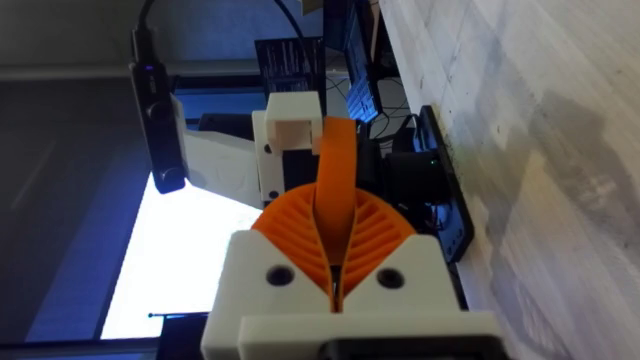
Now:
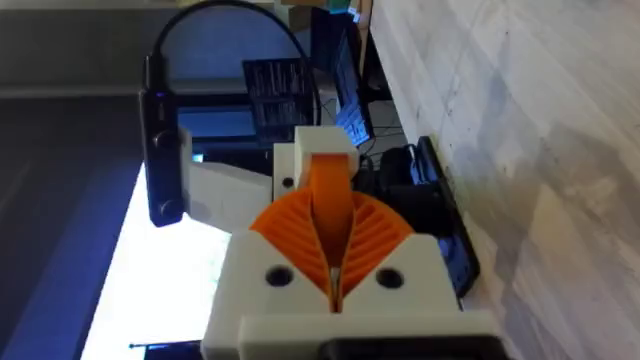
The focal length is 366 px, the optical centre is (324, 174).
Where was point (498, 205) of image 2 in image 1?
[492, 168]
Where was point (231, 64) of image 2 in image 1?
[244, 45]
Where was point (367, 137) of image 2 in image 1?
[376, 113]
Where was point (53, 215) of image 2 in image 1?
[75, 192]
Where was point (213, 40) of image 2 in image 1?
[227, 20]
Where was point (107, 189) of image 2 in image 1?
[126, 168]
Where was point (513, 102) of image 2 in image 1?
[508, 62]
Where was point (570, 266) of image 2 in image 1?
[554, 222]
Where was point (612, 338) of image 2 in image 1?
[589, 288]
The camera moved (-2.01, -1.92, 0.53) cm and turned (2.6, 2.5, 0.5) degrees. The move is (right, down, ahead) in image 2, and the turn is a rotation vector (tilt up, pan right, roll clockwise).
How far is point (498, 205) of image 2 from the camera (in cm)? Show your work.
Match in image 1: (492, 168)
Lens distortion: small
Corrected for the turn = (492, 168) rotated by (-2.6, -2.5, -0.5) degrees = (473, 183)
Disparity in x = 473 - 498 = -25 px
Pixels from centre = 473 - 324 = 149 px
Depth = (focal length * move right - pixels from centre * move ahead) / disparity = (366 * (-2.01) - 149 * 0.53) / (-25) = (-735.66 - 78.97) / (-25) = -814.63 / (-25) = 32.6 cm
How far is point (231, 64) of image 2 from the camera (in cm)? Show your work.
Match in image 1: (244, 45)
Lens distortion: small
Corrected for the turn = (244, 45) rotated by (-2.6, -2.5, -0.5) degrees = (227, 63)
Disparity in x = 227 - 231 = -4 px, too small to triangulate
Estimated depth ≈ 318.6 cm
